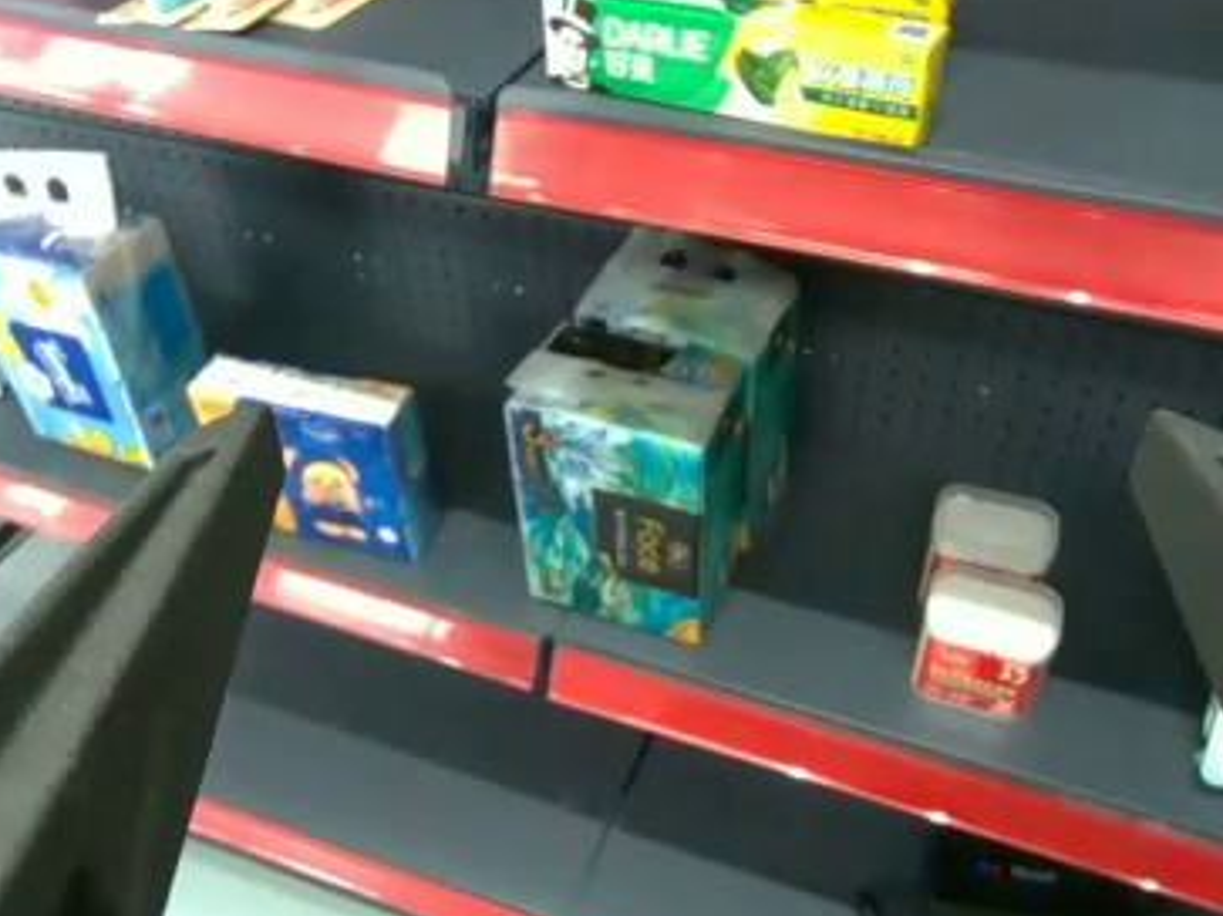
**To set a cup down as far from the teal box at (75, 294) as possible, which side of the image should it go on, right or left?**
Right

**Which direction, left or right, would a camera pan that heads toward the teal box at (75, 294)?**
Left

